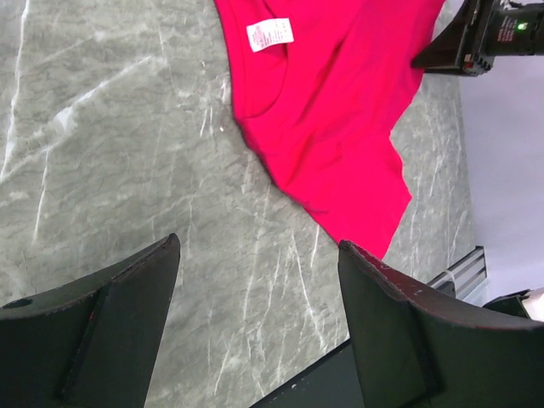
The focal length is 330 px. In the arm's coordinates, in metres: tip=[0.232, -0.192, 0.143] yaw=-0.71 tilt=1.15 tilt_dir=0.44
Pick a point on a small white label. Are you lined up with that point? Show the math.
Small white label: pixel (273, 31)
Spot straight below the gripper: (145, 242)
Gap right in the picture ~ 0.099 m
Gap up in the picture ~ 0.197 m
Picture right, in the arm's axes = (cos(yaw), sin(yaw)) = (cos(-0.71), sin(-0.71)) = (0.758, -0.652)
Picture up, in the arm's axes = (-sin(yaw), cos(yaw)) = (0.652, 0.758)
Move = gap right * picture right + gap up * picture up = 0.099 * (0.758, -0.652) + 0.197 * (0.652, 0.758) = (0.203, 0.085) m
New position = tip + move = (0.232, -0.192) + (0.203, 0.085) = (0.435, -0.107) m
Length of the move = sqrt(0.203**2 + 0.085**2) = 0.220 m
Lined up (within 0.02 m)? 0.220 >= 0.02, so no
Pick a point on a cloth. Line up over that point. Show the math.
Cloth: pixel (320, 99)
Spot straight below the gripper: (145, 242)
Gap right in the picture ~ 0.184 m
Gap up in the picture ~ 0.161 m
Picture right, in the arm's axes = (cos(yaw), sin(yaw)) = (cos(-0.71), sin(-0.71)) = (0.758, -0.652)
Picture up, in the arm's axes = (-sin(yaw), cos(yaw)) = (0.652, 0.758)
Move = gap right * picture right + gap up * picture up = 0.184 * (0.758, -0.652) + 0.161 * (0.652, 0.758) = (0.244, 0.002) m
New position = tip + move = (0.232, -0.192) + (0.244, 0.002) = (0.476, -0.190) m
Length of the move = sqrt(0.244**2 + 0.002**2) = 0.244 m
Lined up already (within 0.02 m)? 0.244 >= 0.02, so no
